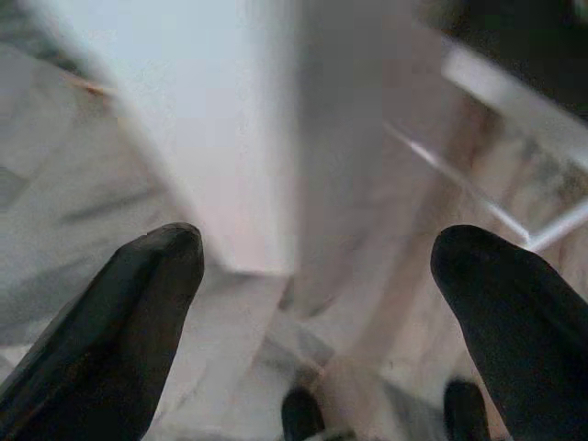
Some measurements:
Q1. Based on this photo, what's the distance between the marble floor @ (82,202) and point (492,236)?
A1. 922 millimetres

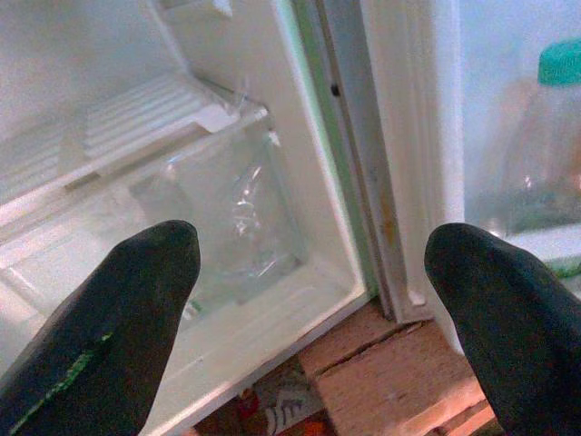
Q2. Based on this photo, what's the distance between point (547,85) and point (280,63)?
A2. 183 millimetres

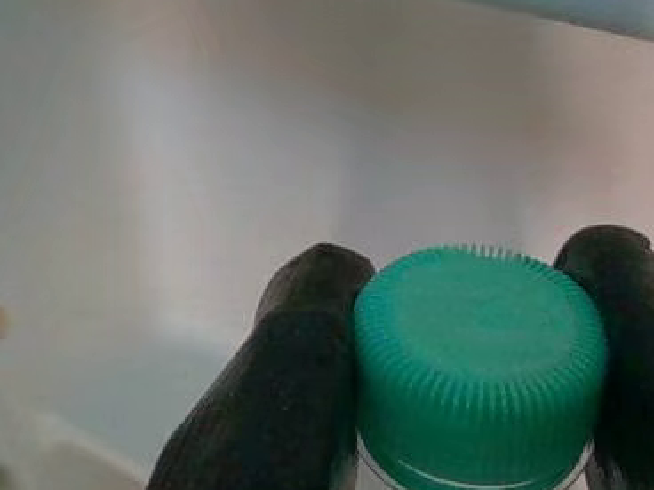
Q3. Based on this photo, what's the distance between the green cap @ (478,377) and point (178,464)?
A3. 30 millimetres

